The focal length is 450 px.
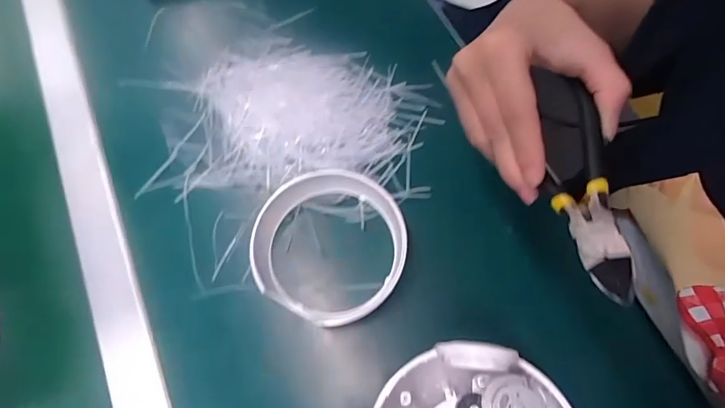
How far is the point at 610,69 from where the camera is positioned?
23.5 cm

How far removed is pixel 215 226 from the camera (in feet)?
1.262

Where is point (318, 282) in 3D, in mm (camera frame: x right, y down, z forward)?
(-36, 64, 366)

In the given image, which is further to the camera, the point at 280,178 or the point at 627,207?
the point at 280,178

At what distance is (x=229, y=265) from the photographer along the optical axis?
14.58 inches

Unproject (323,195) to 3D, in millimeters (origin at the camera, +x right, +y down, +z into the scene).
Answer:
(-33, -8, 383)

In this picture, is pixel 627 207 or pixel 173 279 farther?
pixel 173 279

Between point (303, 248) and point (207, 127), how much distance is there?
0.148 meters

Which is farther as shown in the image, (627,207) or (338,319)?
(338,319)

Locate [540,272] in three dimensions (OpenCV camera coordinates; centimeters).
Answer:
(15.0, 5.8, 38.0)

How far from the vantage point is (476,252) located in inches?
15.46

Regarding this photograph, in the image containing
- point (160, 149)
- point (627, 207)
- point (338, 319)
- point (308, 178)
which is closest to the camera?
point (627, 207)

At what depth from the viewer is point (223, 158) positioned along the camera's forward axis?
403 millimetres

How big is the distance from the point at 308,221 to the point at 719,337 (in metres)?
0.283

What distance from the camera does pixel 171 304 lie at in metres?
0.354

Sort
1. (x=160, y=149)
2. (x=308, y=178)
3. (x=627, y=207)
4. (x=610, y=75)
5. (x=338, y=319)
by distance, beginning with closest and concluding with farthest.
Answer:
(x=610, y=75), (x=627, y=207), (x=338, y=319), (x=308, y=178), (x=160, y=149)

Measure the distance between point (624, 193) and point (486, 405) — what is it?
0.160 meters

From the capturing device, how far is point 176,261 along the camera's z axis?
0.371 meters

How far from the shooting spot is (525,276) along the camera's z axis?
1.252 ft

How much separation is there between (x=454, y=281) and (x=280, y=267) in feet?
0.488

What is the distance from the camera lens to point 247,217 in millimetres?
382

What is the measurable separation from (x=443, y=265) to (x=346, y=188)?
108 mm

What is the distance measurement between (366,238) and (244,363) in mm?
137
